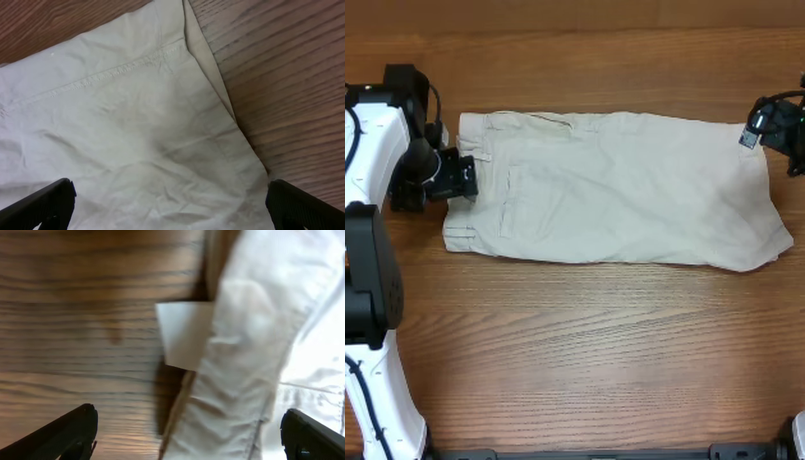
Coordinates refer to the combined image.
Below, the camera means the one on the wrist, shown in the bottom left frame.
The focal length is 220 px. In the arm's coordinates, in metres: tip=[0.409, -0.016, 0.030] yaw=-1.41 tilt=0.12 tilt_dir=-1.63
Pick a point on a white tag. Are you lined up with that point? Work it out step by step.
White tag: at (184, 334)
Spot straight below the gripper: (182, 367)
Error right in the image ≈ 0.001 m
Error up in the image ≈ 0.021 m
Image right, in the arm's axes = (cos(yaw), sin(yaw)) = (cos(-1.41), sin(-1.41)) = (0.160, -0.987)
Image up, in the arm's axes = (-sin(yaw), cos(yaw)) = (0.987, 0.160)
Move = error right * image right + error up * image up = 0.001 * (0.160, -0.987) + 0.021 * (0.987, 0.160) = (0.021, 0.002) m
Target = tip + move = (0.409, -0.016) + (0.021, 0.002) = (0.430, -0.014) m
Distance to move = sqrt(0.021^2 + 0.002^2) = 0.021 m
Lined up (within 0.02 m)? 0.021 >= 0.02, so no
